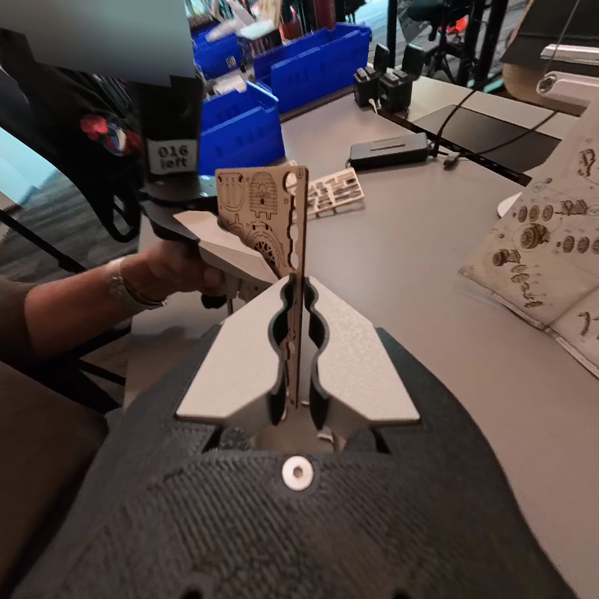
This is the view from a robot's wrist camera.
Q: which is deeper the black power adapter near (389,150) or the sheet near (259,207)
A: black power adapter
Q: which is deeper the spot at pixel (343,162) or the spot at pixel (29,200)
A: spot at pixel (29,200)
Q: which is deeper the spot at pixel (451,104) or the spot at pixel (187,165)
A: spot at pixel (451,104)
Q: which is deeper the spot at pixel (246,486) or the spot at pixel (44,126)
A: spot at pixel (44,126)
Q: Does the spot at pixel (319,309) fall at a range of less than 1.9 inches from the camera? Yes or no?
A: no
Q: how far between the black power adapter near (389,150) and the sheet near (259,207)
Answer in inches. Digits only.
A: 15.2
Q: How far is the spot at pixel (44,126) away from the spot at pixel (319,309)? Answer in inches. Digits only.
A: 47.2
